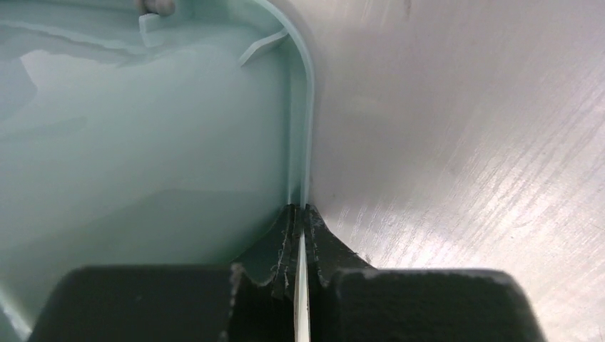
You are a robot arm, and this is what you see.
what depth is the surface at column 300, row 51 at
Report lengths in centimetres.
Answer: ~11.7 centimetres
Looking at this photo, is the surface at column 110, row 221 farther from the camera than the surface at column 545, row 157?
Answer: yes
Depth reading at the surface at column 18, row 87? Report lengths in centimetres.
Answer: ~13.8 centimetres
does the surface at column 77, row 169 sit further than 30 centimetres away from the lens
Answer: no
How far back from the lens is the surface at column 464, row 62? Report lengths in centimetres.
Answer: ~9.5 centimetres
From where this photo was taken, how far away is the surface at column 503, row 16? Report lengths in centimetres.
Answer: ~8.5 centimetres
